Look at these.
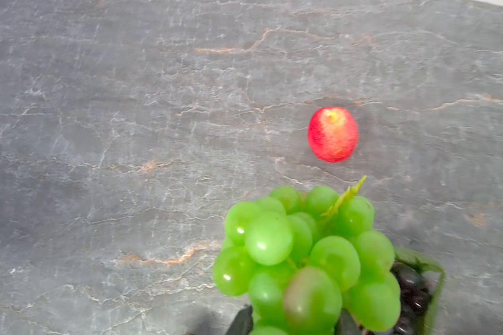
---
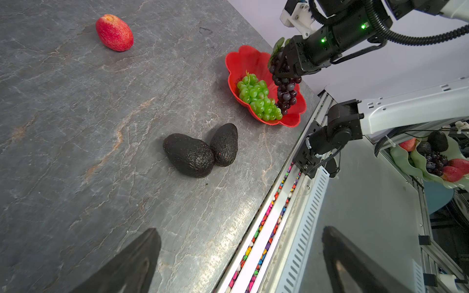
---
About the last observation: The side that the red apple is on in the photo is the left.
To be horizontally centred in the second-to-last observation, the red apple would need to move left.
